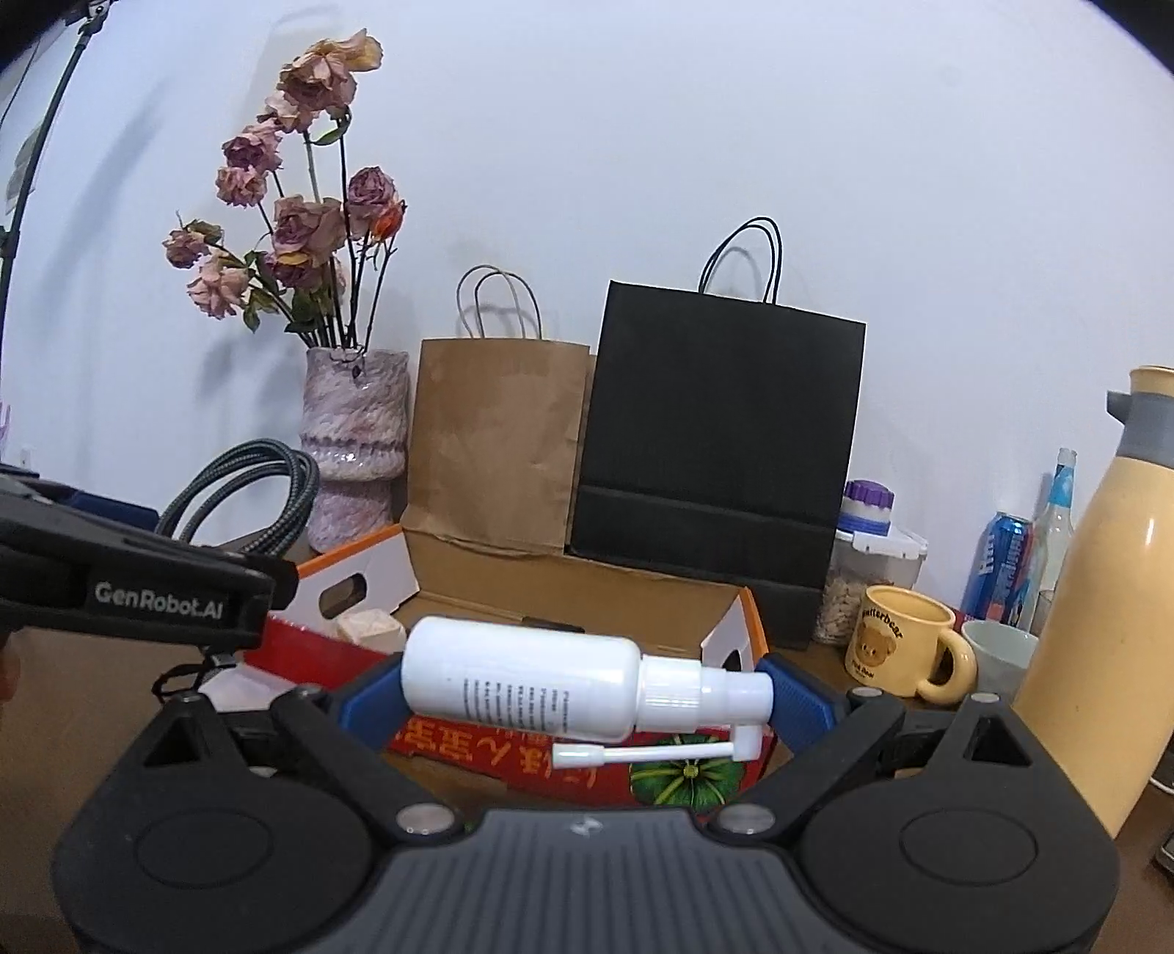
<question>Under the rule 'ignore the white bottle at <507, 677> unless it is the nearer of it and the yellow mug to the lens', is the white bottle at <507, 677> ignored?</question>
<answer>No</answer>
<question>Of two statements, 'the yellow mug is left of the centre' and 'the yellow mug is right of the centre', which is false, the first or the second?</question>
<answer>The first</answer>
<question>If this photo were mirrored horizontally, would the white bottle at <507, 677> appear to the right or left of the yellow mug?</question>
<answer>Right</answer>
